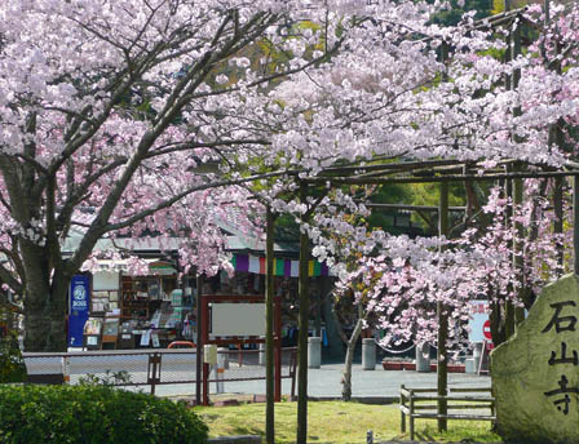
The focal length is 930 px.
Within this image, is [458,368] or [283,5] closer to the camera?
[283,5]

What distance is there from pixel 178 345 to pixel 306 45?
42.5 ft

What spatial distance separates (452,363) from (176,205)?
12.5 m

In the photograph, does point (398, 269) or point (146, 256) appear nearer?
point (398, 269)

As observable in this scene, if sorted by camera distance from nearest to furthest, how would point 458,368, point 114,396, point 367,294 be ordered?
point 114,396
point 367,294
point 458,368

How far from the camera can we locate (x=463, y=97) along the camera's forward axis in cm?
1149

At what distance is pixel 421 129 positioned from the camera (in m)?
10.7

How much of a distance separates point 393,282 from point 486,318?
22.3ft

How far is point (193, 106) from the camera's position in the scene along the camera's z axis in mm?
13434

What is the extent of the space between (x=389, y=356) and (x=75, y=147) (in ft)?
59.6

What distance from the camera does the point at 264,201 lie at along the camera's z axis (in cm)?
1250

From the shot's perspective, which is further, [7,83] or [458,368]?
[458,368]

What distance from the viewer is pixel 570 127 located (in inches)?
707

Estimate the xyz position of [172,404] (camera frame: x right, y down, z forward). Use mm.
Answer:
(-1168, 1829, 9388)

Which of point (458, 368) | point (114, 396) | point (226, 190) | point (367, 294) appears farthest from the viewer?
point (458, 368)

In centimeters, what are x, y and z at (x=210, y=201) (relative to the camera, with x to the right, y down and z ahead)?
(-136, -35, 1600)

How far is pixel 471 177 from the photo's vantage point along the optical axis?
37.6ft

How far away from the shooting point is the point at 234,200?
1508 cm

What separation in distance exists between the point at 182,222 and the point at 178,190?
11.1 feet

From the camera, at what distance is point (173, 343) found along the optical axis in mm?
23318

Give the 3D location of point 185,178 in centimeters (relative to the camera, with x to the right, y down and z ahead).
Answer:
(-175, -73, 1569)

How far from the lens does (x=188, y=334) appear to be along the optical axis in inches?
1039

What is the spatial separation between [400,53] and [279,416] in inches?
243
